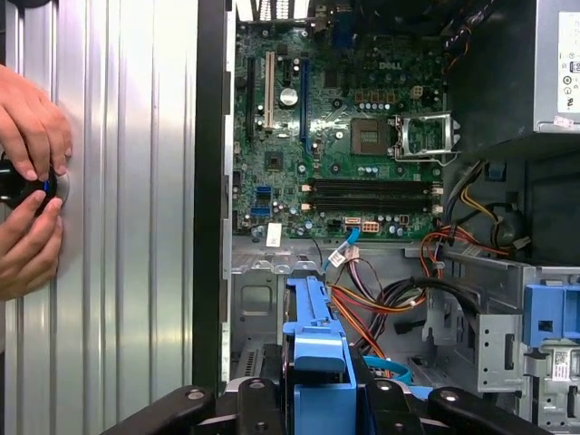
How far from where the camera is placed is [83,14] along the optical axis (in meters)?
0.422

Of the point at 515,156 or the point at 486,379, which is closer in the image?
the point at 486,379

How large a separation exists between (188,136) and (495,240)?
375 mm

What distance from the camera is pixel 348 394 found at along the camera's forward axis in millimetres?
120

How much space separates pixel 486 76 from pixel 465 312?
0.745ft

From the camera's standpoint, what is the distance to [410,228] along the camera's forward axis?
1.376 ft

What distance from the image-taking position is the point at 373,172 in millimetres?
417

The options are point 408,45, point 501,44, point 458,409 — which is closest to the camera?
point 458,409

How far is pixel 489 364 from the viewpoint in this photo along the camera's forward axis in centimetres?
27.6

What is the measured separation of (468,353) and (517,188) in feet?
0.702

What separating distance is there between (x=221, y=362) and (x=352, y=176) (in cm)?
25.2

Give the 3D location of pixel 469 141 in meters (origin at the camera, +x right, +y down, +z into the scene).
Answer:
(0.189, -0.085, 0.374)

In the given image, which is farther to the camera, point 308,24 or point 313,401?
point 308,24

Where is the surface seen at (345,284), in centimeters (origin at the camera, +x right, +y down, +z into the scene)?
(6.5, 7.3, 42.3)

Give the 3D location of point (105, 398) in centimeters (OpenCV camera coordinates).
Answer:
(-22.4, 21.3, 42.9)

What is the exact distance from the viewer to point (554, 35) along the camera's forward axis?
0.275 m

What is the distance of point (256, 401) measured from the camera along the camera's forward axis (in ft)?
0.336

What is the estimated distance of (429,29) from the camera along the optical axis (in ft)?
1.157

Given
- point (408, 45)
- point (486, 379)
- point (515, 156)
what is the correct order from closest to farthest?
point (486, 379) → point (515, 156) → point (408, 45)

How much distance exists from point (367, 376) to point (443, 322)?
29.3cm

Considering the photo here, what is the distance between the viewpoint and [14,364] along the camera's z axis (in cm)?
42.5

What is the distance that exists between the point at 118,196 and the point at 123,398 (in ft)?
0.803

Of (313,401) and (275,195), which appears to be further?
(275,195)
